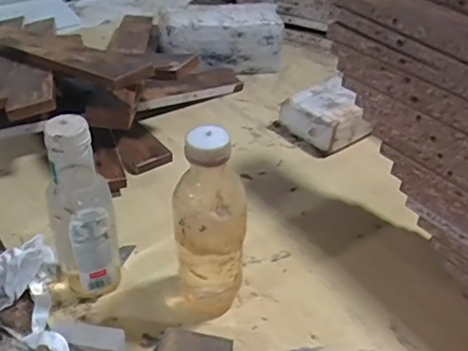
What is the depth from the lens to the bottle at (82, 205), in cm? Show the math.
Edges: (66, 113), (93, 296)
Actual size across the line of sight ≈ 18.7 cm
Size in pixels = √((93 − 66)² + (296 − 113)²) = 185 px
Focal length ≈ 540 px
Depth = focal length × actual size / size in pixels = 540 × 18.7 / 185 = 54.6 cm
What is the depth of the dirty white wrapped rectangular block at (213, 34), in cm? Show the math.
Edges: (159, 41), (284, 37)
Actual size across the line of sight ≈ 23.2 cm
Size in pixels = √((284 − 159)² + (41 − 37)²) = 125 px
Depth = focal length × actual size / size in pixels = 540 × 23.2 / 125 = 100.2 cm
